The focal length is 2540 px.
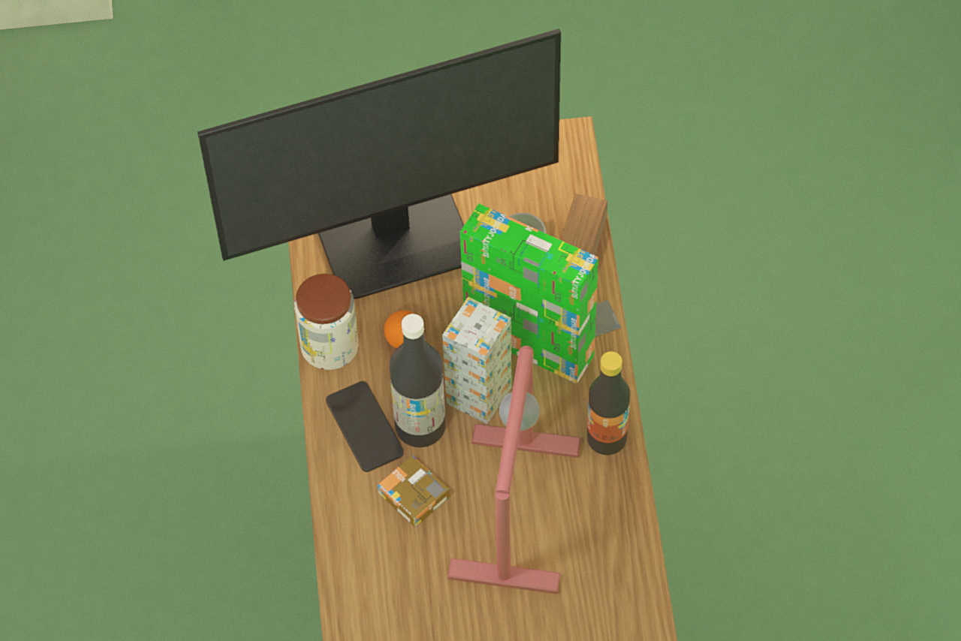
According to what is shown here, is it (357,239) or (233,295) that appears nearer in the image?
(357,239)

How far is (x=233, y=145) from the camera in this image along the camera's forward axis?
361.5cm

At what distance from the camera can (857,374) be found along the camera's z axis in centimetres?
462.2

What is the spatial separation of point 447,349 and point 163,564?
3.297 ft

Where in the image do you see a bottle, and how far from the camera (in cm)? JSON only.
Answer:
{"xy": [608, 407], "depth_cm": 365.2}

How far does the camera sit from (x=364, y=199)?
151.20 inches

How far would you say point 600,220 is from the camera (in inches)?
154.73

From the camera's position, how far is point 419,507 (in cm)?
370.3

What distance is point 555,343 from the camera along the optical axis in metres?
3.767

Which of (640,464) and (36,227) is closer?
(640,464)

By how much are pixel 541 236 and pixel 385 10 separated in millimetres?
1536

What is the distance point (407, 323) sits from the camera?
3.546 metres

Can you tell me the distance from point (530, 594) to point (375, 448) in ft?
1.078

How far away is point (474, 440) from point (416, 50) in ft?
4.680

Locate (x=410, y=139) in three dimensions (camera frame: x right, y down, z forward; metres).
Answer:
(-0.104, -0.268, 3.747)

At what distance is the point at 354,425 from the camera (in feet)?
12.460

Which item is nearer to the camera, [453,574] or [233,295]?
[453,574]

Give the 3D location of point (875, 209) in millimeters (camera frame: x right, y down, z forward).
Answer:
(748, -211, 4803)
